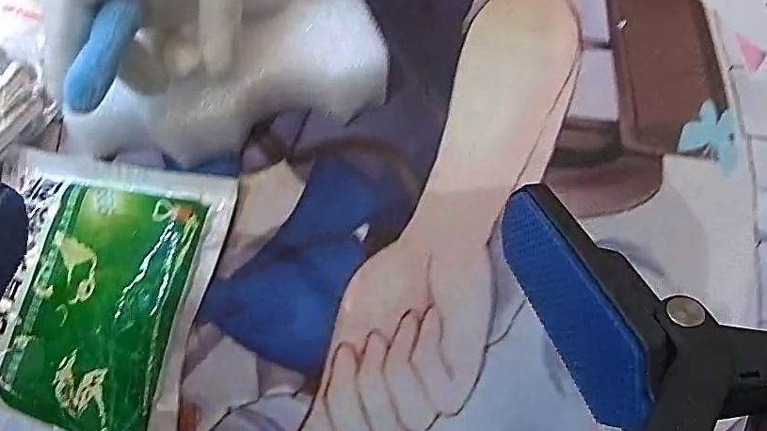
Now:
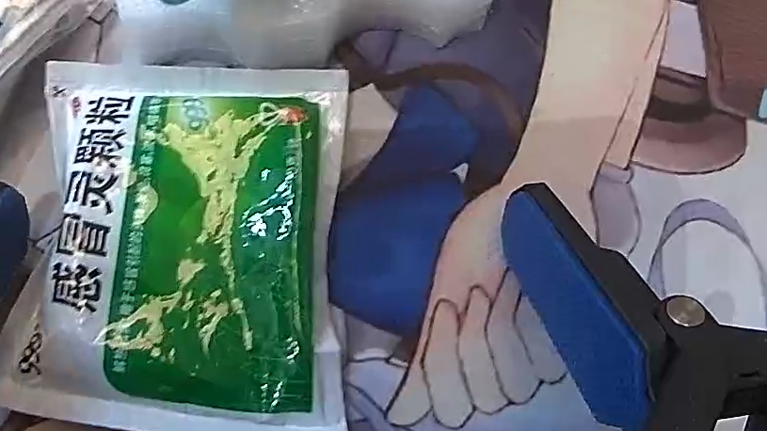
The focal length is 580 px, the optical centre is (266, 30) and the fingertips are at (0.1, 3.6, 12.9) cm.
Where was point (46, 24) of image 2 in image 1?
[13, 132]
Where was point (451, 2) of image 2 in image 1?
[342, 87]
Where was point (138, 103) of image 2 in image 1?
[63, 189]
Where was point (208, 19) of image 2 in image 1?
[133, 117]
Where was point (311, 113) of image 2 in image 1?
[197, 212]
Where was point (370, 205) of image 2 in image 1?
[279, 266]
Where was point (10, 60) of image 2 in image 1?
out of view
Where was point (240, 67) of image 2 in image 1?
[159, 160]
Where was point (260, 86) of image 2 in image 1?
[163, 183]
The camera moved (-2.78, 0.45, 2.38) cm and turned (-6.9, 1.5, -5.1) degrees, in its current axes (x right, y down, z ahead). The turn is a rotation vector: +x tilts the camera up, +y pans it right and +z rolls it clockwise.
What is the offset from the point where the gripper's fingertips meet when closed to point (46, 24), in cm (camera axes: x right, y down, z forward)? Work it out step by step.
Same point in image 1: (13, 132)
Lens distortion: too large to triangulate
Depth ≈ 13.6 cm
Right of the camera ≈ -5.4 cm
Down from the camera ≈ -0.1 cm
Offset = (right, down, depth) − fingertips = (-5.4, -0.1, 13.6) − (0.1, 3.6, 12.9) = (-5.5, -3.7, 0.7) cm
Between the fingers? no
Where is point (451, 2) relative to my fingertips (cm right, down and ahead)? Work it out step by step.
Same point in image 1: (342, 87)
Lens distortion: small
Without the rotation = (342, 87) rotated by (6.9, -1.5, 5.1) degrees = (324, 23)
Disparity in x = 324 − 451 = -127 px
Pixels from centre = 324 − 266 = 58 px
Depth = (focal length × move right − pixels from centre × move ahead) ÷ disparity = (580 × (-2.78) − 58 × 2.38) ÷ (-127) = (-1612.4 − 138.04) ÷ (-127) = -1750.44 ÷ (-127) = 13.8 cm
Right of the camera ≈ 4.6 cm
Down from the camera ≈ -0.7 cm
Offset = (right, down, depth) − fingertips = (4.6, -0.7, 13.8) − (0.1, 3.6, 12.9) = (4.5, -4.3, 0.9) cm
Between the fingers? no
